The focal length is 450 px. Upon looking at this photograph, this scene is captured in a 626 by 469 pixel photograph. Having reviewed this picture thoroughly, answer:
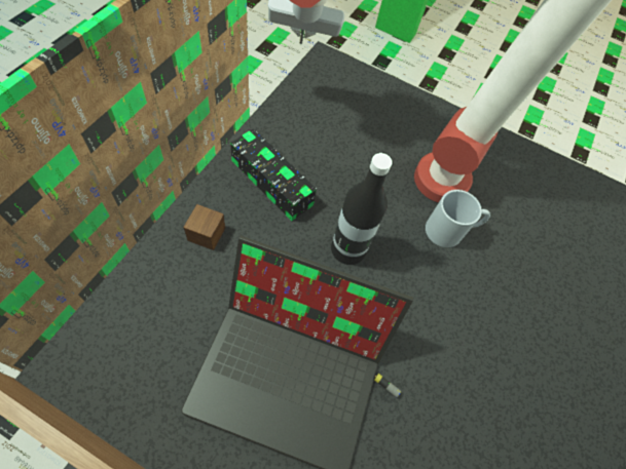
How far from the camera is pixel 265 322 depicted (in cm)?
85.0

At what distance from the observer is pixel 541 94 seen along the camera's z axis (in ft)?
7.337

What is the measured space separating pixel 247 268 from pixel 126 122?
22.42 inches

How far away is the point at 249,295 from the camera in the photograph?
2.679 ft

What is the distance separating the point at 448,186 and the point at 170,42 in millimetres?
749

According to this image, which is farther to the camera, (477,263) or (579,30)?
(477,263)

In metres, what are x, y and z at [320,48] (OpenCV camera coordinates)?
(0.020, -0.519, 1.253)

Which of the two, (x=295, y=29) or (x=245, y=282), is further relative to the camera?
(x=295, y=29)

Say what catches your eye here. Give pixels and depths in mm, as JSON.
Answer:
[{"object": "block", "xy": [205, 227], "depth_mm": 882}, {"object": "bottle", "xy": [362, 213], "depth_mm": 772}, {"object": "mug", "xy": [457, 210], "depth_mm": 991}, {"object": "box", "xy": [272, 173], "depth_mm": 950}]

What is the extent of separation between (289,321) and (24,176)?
601mm

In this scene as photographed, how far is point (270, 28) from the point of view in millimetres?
2266

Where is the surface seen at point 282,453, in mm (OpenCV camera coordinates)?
(-51, 364, 749)

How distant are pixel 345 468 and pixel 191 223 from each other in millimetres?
523

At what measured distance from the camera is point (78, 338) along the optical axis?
0.813 metres

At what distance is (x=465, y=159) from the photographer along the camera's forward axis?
91.0cm

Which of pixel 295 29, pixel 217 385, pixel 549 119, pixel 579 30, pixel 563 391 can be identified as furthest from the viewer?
pixel 549 119

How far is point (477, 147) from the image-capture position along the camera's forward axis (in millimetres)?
883

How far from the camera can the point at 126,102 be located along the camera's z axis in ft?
3.467
